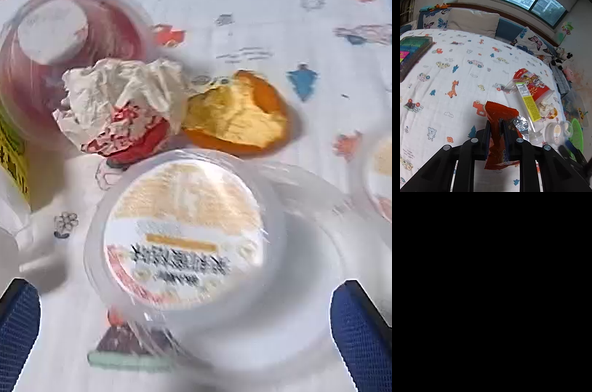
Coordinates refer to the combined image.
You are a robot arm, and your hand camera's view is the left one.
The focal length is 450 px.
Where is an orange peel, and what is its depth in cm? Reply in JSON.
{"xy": [240, 121], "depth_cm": 21.3}
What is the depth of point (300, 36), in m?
0.28
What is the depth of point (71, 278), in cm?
19.3
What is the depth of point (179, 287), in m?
0.14
